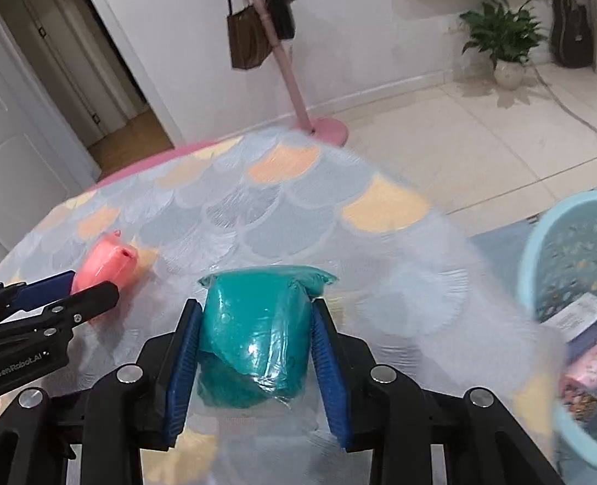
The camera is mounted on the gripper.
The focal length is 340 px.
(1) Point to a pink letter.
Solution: This image doesn't seem to have a pink letter in it.
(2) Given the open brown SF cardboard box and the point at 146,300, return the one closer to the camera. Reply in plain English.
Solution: I don't see the open brown SF cardboard box anywhere in the frame.
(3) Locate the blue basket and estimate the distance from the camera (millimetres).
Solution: 532,257, 235 mm
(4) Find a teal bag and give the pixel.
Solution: 258,338
